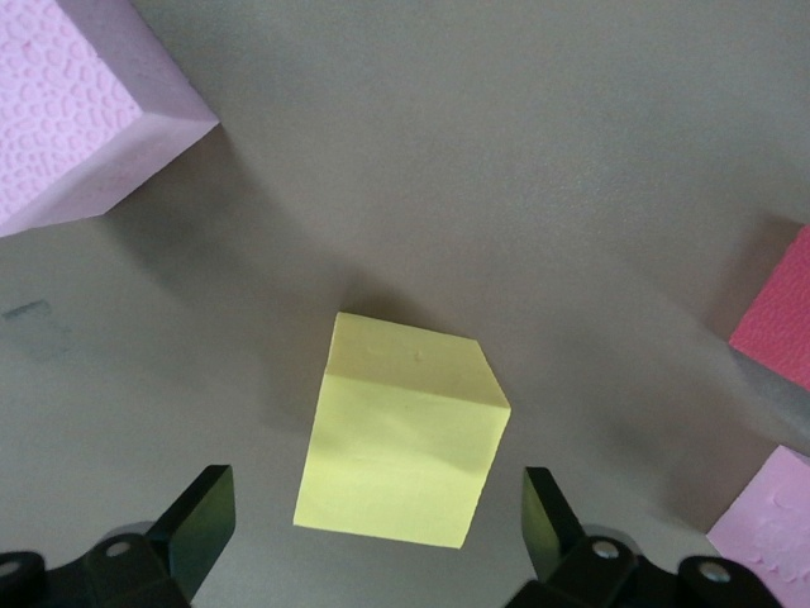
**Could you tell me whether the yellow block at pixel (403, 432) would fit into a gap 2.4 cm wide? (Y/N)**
N

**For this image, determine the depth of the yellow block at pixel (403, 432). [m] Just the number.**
0.153

